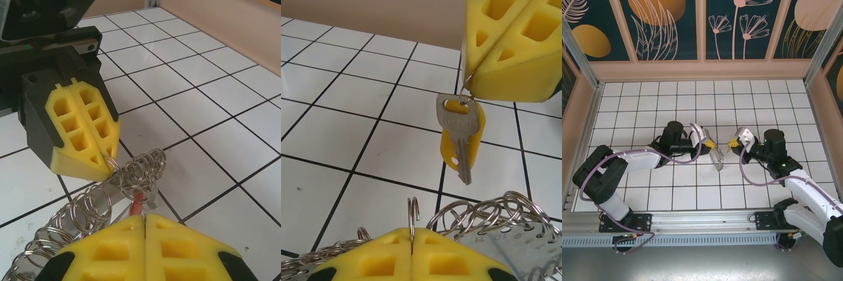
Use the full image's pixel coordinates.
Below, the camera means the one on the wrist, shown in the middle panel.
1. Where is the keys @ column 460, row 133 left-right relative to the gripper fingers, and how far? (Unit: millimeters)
To be in line with the keys @ column 460, row 133, the fingertips should slide 22 millimeters to the right.
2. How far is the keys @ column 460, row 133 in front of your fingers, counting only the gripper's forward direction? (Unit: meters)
The axial distance from the jaws to the keys @ column 460, row 133 is 0.036 meters.
